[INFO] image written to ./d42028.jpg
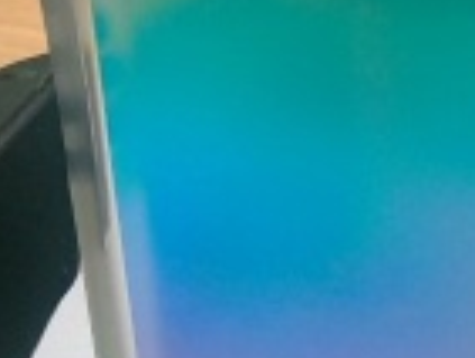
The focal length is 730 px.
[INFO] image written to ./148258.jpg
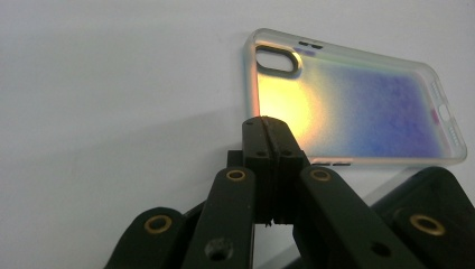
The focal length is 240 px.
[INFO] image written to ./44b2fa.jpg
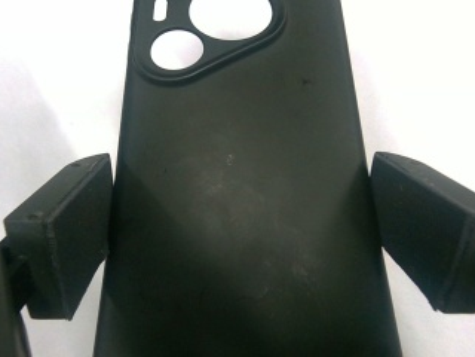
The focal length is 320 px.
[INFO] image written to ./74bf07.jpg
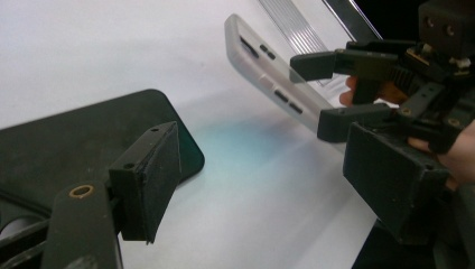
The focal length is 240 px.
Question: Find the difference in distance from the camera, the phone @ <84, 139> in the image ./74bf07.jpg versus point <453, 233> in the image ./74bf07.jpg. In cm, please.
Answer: 9.2 cm.

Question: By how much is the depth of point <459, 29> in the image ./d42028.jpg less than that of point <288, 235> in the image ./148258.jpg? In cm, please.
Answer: 3.8 cm.

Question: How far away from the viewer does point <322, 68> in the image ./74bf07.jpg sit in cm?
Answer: 21.2 cm.

